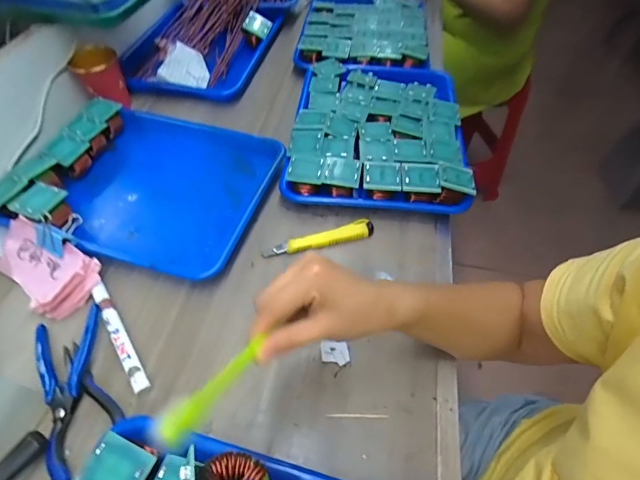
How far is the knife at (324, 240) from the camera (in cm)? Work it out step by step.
Edges: (263, 252), (373, 226)
Physical size parallel to the image plane ≈ 14.0 cm
Size in the image = √((373 - 263)² + (252 - 226)²) = 113 px
Focal length ≈ 380 px
Depth = focal length · physical size / size in the image = 380 · 14.0 / 113 = 47.1 cm
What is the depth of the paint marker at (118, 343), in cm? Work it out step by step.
Edges: (97, 284), (143, 390)
Physical size parallel to the image plane ≈ 11.9 cm
Size in the image = √((143 - 97)² + (390 - 284)²) = 116 px
Depth = focal length · physical size / size in the image = 380 · 11.9 / 116 = 39.0 cm
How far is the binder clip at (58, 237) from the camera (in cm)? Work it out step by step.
Edges: (37, 224), (81, 224)
Physical size parallel to the image plane ≈ 5.1 cm
Size in the image = 81 - 37 = 44 px
Depth = focal length · physical size / size in the image = 380 · 5.1 / 44 = 44.0 cm
